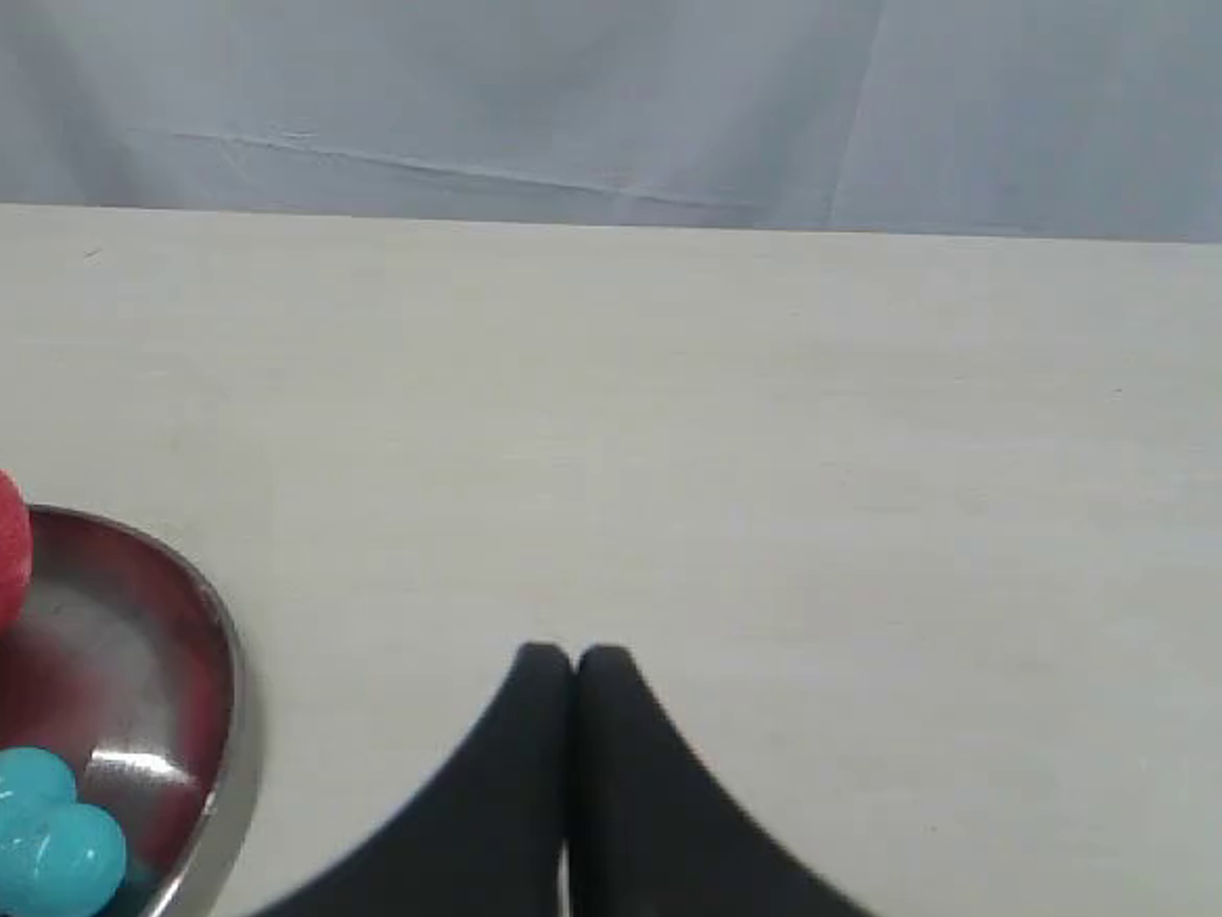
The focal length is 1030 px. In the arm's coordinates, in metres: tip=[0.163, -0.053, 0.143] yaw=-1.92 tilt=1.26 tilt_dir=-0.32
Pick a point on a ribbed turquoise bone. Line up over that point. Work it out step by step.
Ribbed turquoise bone: pixel (9, 863)
Spot straight below the gripper: below the image
Error right in the image ~ -0.151 m
Error up in the image ~ 0.075 m
Image right, in the arm's axes = (cos(yaw), sin(yaw)) = (cos(-1.92), sin(-1.92)) = (-0.342, -0.940)
Image up, in the arm's axes = (-sin(yaw), cos(yaw)) = (0.940, -0.342)
Move = error right * image right + error up * image up = -0.151 * (-0.342, -0.940) + 0.075 * (0.940, -0.342) = (0.122, 0.116) m
Target = tip + move = (0.163, -0.053) + (0.122, 0.116) = (0.285, 0.063) m
Length of the move = sqrt(0.122**2 + 0.116**2) = 0.168 m
Lined up before the move (within 0.02 m)? 0.168 >= 0.02, so no
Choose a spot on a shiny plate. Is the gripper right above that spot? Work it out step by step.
Shiny plate: pixel (201, 650)
Spot straight below the gripper: below the image
Error right in the image ~ -0.129 m
Error up in the image ~ 0.164 m
Image right, in the arm's axes = (cos(yaw), sin(yaw)) = (cos(-1.92), sin(-1.92)) = (-0.342, -0.940)
Image up, in the arm's axes = (-sin(yaw), cos(yaw)) = (0.940, -0.342)
Move = error right * image right + error up * image up = -0.129 * (-0.342, -0.940) + 0.164 * (0.940, -0.342) = (0.198, 0.065) m
Target = tip + move = (0.163, -0.053) + (0.198, 0.065) = (0.361, 0.012) m
Length of the move = sqrt(0.198**2 + 0.065**2) = 0.208 m
Lined up (within 0.02 m)? 0.208 >= 0.02, so no
